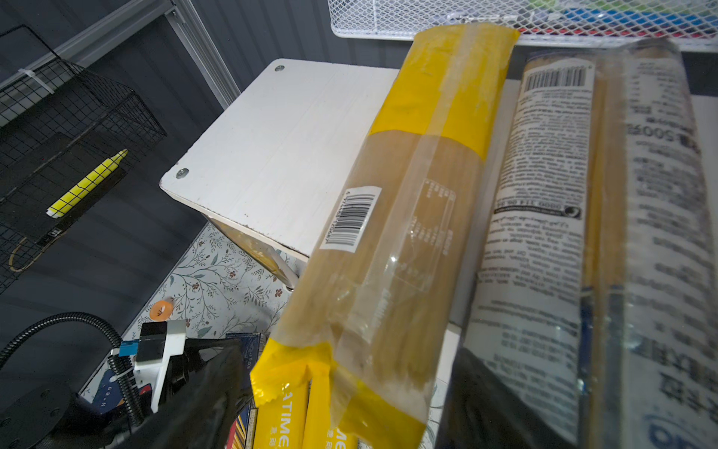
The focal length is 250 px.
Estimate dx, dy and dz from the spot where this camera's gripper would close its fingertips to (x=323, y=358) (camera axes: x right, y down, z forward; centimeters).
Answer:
(-0.9, 0.6, 1.5)

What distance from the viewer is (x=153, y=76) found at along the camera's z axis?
1.728ft

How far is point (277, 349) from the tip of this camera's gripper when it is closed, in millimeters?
37

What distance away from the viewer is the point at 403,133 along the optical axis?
158 millimetres

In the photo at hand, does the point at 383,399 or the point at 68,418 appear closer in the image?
the point at 383,399

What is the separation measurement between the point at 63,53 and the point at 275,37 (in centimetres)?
33.6

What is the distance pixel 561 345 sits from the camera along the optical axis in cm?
9.2

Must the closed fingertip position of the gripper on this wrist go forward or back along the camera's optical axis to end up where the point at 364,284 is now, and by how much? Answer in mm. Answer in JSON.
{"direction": "forward", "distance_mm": 19}

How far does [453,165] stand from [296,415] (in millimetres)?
431

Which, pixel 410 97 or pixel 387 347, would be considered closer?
pixel 387 347

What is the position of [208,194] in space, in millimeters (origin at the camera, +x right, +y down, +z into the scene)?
(-115, -19, 211)

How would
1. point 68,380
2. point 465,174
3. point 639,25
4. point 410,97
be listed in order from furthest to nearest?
1. point 68,380
2. point 639,25
3. point 410,97
4. point 465,174

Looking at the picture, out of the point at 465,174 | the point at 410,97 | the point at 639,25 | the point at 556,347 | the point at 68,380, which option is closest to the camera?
the point at 556,347

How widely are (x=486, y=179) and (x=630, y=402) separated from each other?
0.385 ft

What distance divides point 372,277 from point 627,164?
0.443ft

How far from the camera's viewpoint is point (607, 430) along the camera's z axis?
0.260 feet

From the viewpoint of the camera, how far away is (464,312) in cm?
12.9

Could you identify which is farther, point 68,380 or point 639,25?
point 68,380

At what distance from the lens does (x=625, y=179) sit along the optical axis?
0.12m

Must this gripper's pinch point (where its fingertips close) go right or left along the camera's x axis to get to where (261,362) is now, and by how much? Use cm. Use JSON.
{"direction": "left", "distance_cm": 3.8}

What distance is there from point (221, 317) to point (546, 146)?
0.59 m

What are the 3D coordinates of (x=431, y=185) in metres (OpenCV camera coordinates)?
(0.046, -0.017, 0.136)

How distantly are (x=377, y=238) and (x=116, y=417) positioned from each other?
1.278 ft

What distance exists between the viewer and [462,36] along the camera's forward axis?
0.20 metres

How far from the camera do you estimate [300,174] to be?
0.20m

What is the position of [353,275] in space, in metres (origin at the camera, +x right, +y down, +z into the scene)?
(0.003, 0.025, 0.117)

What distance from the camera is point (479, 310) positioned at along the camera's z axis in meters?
0.11
